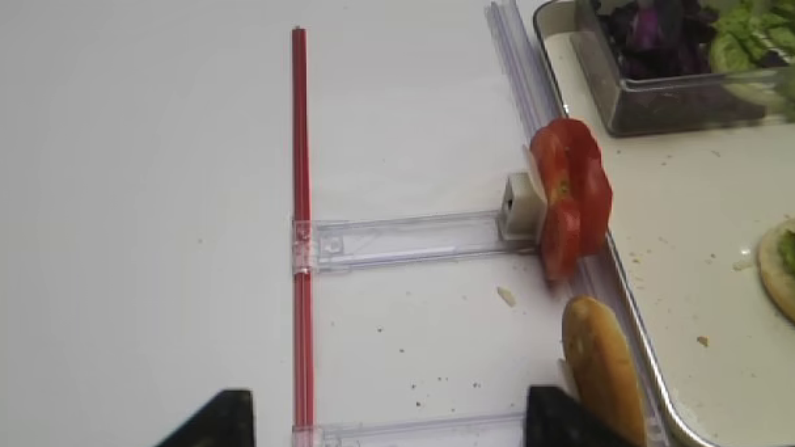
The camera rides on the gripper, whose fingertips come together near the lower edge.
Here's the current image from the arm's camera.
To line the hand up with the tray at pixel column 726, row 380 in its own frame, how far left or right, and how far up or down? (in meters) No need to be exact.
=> Right: 0.18 m; down: 0.11 m
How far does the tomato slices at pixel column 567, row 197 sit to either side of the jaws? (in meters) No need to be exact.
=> Right: 0.10 m
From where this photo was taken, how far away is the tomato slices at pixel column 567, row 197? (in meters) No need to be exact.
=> 0.35 m
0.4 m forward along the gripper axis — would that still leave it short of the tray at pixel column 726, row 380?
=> No
